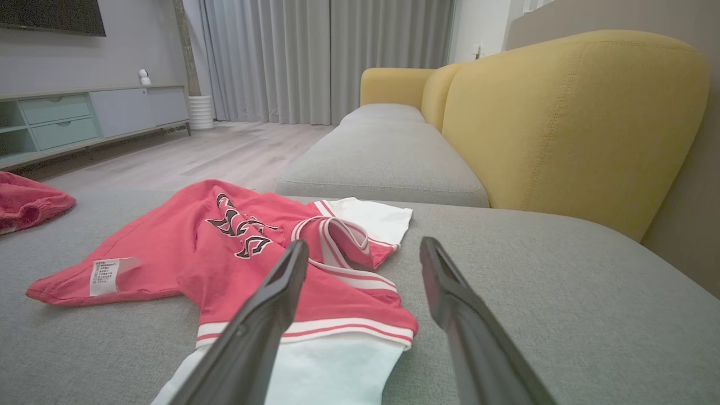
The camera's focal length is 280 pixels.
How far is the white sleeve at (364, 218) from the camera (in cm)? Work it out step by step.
Real size: about 12.4 cm
Opposite edges: (320, 210), (408, 227)
Size in pixels = sqrt((408 - 320)^2 + (227 - 210)^2) = 90 px
Distance = focal length * real size / size in pixels = 280 * 12.4 / 90 = 38.6 cm
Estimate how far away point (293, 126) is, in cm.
360.5
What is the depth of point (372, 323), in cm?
20.7
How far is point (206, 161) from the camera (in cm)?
209.0
